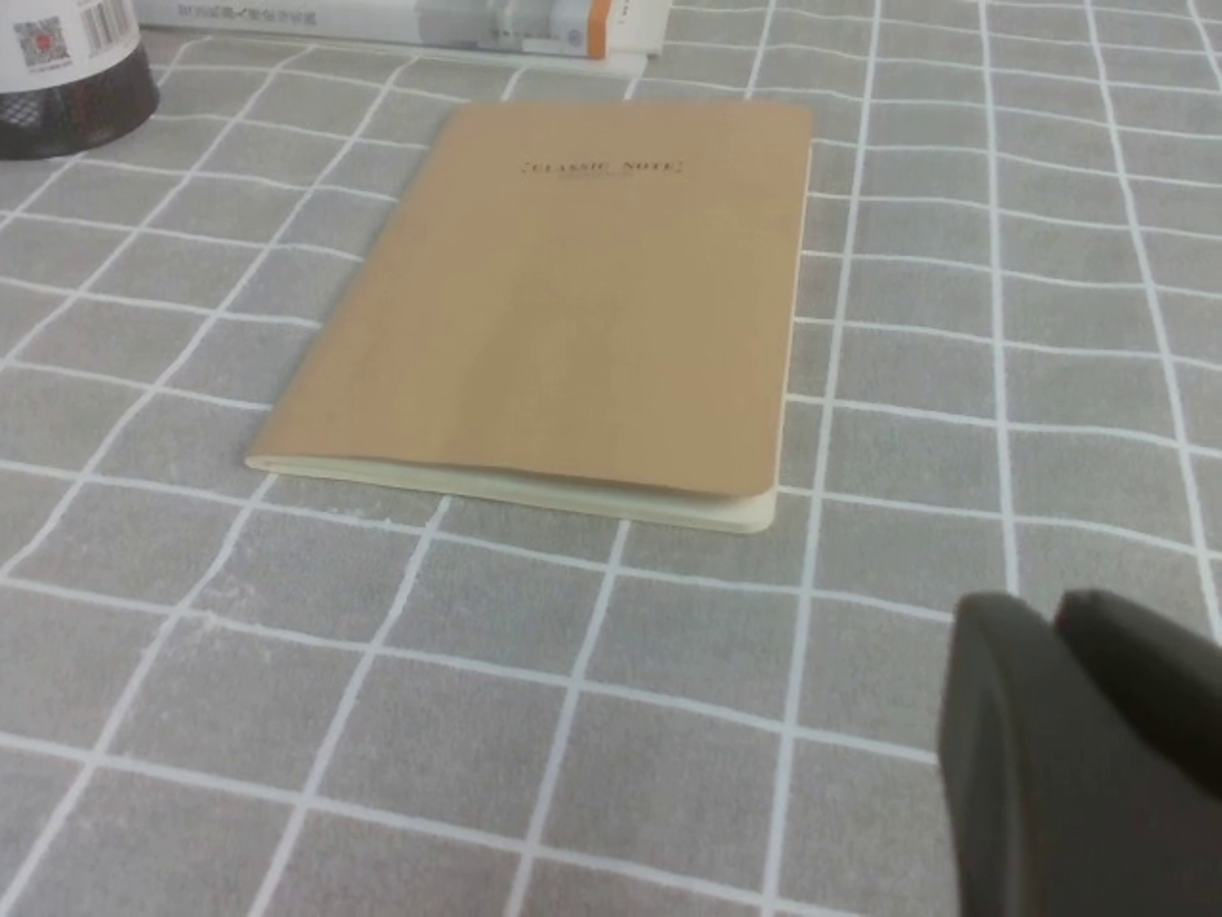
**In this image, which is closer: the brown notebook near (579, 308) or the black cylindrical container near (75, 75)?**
The brown notebook

